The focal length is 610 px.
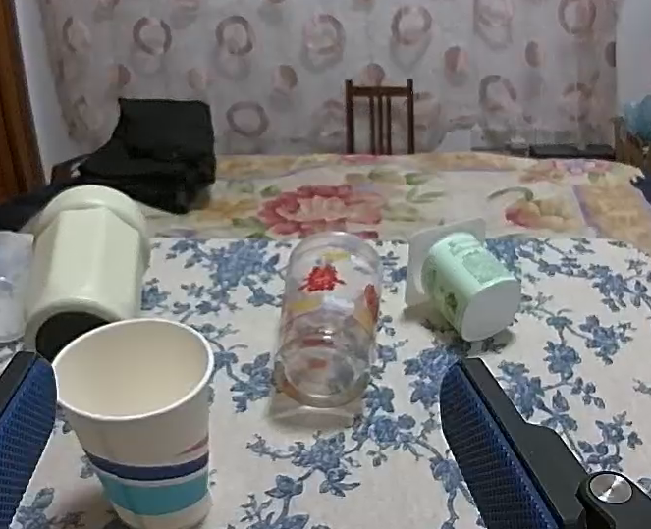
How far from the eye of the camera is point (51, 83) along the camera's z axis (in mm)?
2193

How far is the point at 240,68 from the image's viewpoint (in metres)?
2.104

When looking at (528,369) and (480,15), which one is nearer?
(528,369)

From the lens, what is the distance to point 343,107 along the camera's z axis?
2.147 metres

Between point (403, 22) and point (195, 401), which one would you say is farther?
point (403, 22)

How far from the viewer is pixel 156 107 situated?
1.415m

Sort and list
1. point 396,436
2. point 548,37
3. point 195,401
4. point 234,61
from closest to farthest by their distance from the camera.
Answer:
point 195,401
point 396,436
point 548,37
point 234,61

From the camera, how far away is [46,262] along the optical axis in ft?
1.142

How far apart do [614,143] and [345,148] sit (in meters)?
1.010

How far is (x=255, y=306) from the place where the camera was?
0.434 metres

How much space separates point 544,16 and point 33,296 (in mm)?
2032

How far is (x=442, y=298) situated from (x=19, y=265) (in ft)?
0.980

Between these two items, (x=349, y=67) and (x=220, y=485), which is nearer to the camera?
(x=220, y=485)

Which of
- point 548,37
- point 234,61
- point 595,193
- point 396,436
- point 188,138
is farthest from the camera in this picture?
point 234,61

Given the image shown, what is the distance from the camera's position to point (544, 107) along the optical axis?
80.42 inches

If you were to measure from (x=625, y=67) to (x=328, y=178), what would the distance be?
1.350 metres

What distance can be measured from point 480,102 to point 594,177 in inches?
33.84

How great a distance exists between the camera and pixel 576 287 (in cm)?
43.2

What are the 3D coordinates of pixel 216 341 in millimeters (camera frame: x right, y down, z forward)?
(-71, 51, 395)

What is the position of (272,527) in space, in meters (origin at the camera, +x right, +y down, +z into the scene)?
(-0.021, 0.122, 0.260)

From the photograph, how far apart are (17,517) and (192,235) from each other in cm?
95.1

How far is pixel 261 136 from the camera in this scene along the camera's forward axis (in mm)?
2218

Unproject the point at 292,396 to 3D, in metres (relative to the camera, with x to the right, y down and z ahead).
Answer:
(-0.017, 0.073, 0.331)
